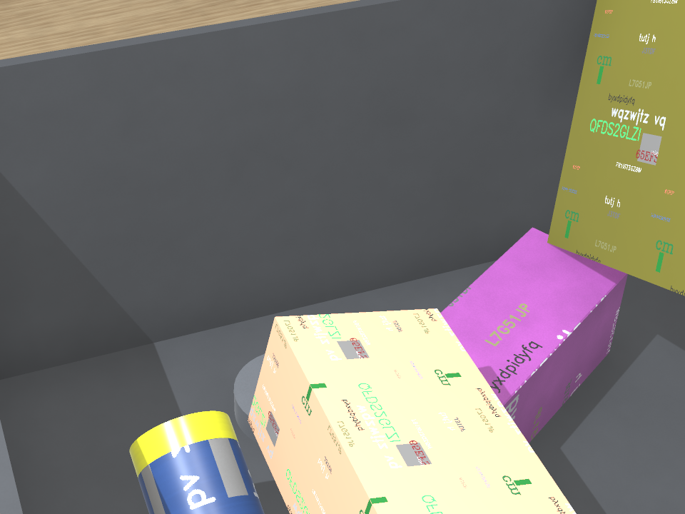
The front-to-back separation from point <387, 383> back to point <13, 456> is 150 millimetres.
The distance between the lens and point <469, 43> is 736 millimetres.
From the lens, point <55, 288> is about 735 millimetres away.
